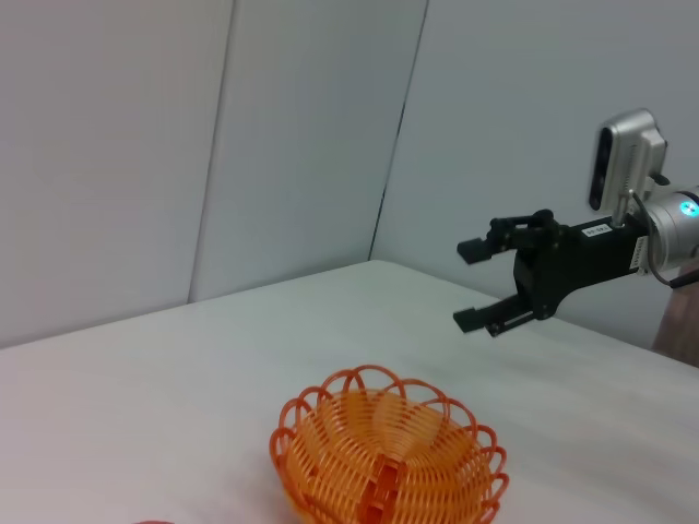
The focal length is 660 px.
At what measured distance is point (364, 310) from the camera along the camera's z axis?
0.715 m

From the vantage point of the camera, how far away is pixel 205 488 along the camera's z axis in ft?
1.208

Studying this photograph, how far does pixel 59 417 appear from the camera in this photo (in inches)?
15.90

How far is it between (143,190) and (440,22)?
1.696 feet

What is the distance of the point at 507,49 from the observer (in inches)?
33.05

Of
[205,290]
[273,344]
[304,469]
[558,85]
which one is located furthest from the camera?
[558,85]

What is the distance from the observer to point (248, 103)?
2.024 feet

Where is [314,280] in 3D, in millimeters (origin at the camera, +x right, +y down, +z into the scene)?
(-33, 18, 784)

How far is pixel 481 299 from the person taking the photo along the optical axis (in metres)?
0.858

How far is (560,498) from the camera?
436mm

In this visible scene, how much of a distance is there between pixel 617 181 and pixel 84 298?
39.9 cm

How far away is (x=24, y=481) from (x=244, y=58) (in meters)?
0.395

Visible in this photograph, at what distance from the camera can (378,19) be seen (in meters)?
0.780

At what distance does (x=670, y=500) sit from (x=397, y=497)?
0.220 meters

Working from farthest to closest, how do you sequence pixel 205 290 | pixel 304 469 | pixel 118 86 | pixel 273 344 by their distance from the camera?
pixel 205 290 → pixel 273 344 → pixel 118 86 → pixel 304 469

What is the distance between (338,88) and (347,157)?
0.096 m

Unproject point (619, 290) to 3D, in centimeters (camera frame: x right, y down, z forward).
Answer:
(33.8, 3.2, 81.8)

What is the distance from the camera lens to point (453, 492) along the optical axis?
381 millimetres

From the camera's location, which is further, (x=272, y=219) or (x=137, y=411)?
(x=272, y=219)

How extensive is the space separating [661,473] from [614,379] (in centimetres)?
18.3

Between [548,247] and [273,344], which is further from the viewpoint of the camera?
[273,344]

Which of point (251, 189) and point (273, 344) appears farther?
point (251, 189)

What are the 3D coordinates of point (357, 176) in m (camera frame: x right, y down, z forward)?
(0.020, -0.114, 0.855)
